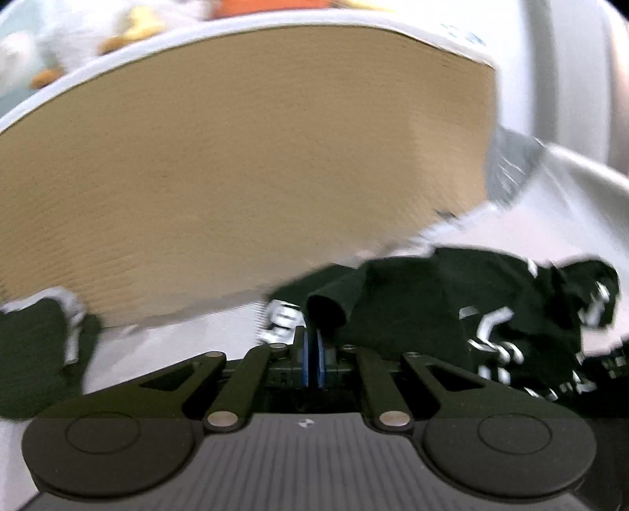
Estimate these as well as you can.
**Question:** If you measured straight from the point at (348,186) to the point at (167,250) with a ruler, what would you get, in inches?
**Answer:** I get 11.9in.

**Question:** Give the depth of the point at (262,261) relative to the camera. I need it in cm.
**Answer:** Somewhere near 46.0cm.

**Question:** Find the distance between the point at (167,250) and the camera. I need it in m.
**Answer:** I'd estimate 0.411m.

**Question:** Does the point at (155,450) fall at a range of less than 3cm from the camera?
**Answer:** no

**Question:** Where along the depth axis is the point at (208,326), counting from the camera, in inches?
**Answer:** Maybe 16.1in.

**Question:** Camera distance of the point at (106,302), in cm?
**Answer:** It's 40.3cm away.

